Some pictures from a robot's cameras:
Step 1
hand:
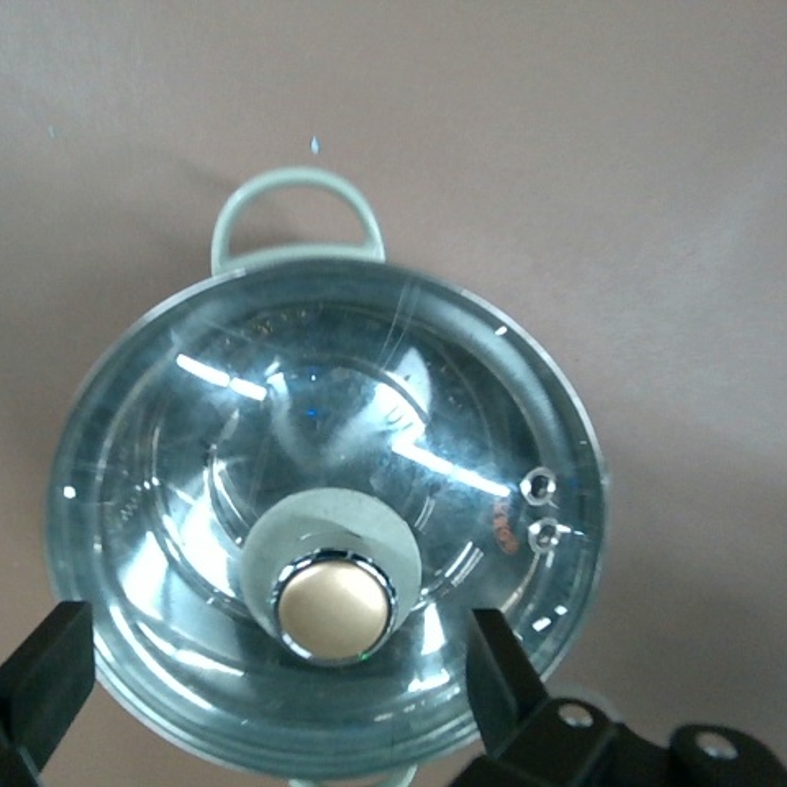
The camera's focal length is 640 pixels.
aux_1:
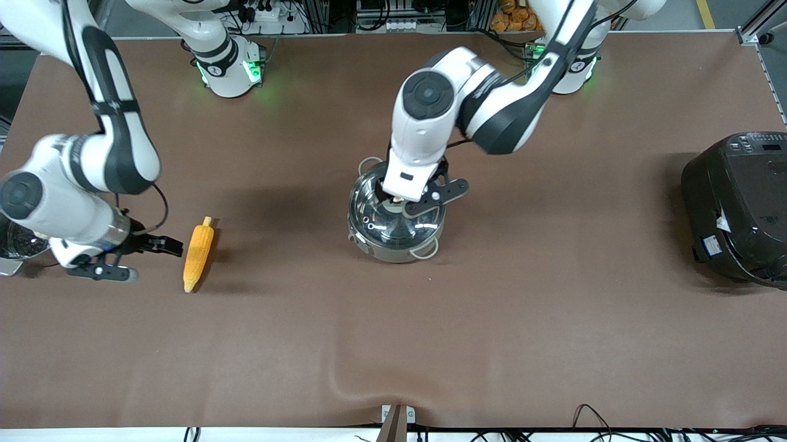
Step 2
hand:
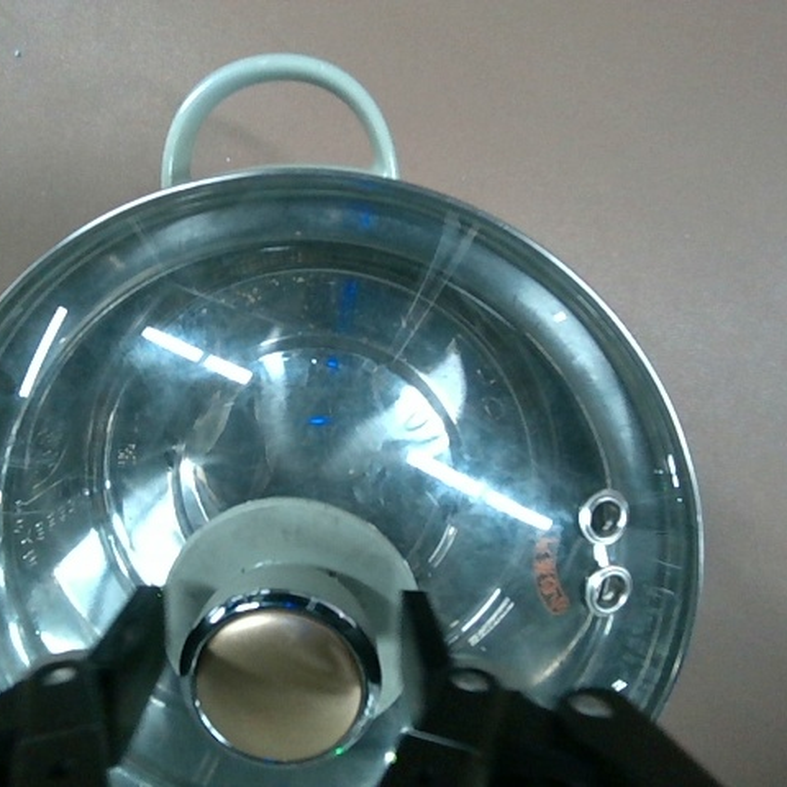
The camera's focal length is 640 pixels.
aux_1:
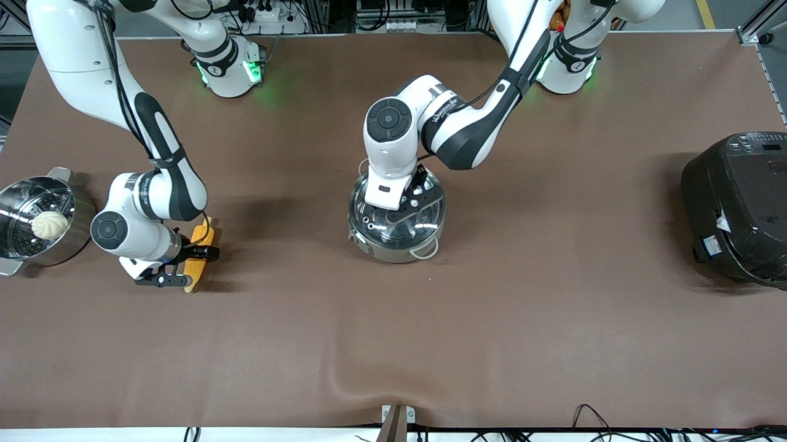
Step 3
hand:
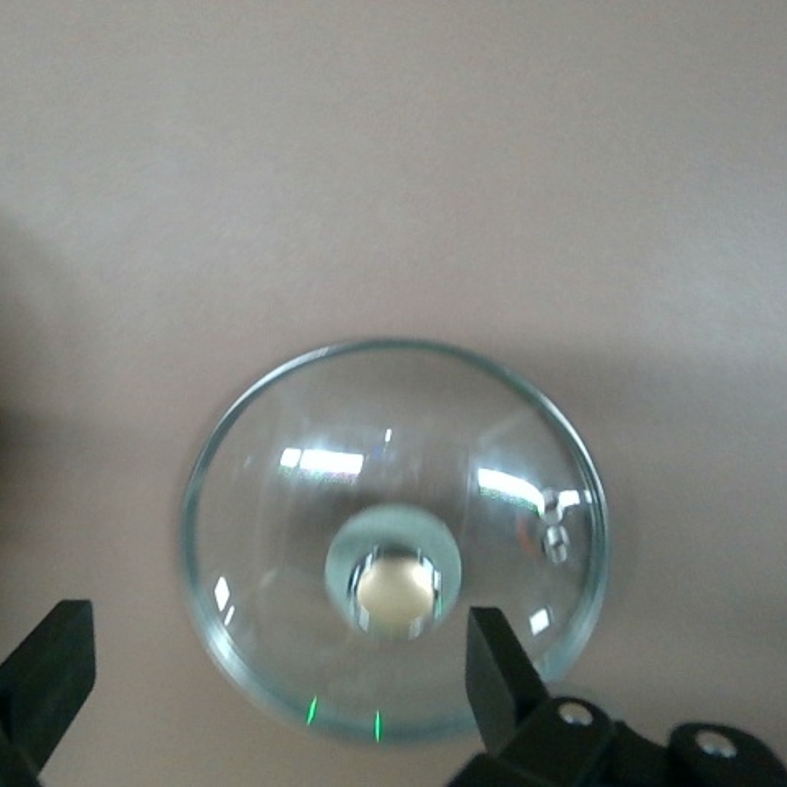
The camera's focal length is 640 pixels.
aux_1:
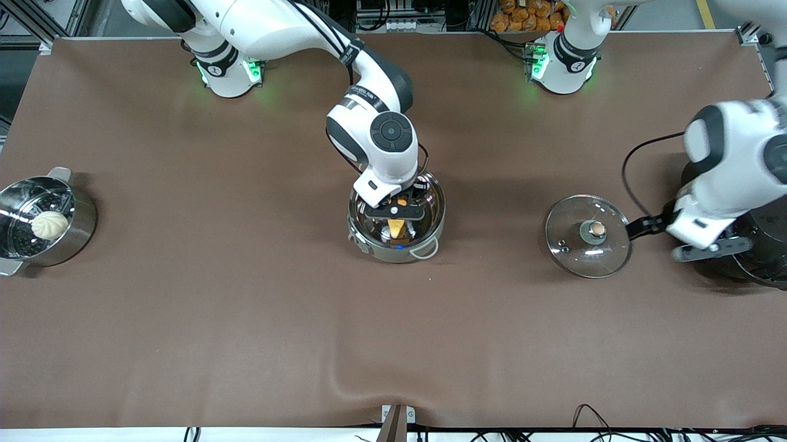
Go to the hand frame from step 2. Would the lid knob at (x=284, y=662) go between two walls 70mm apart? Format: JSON {"value": true}
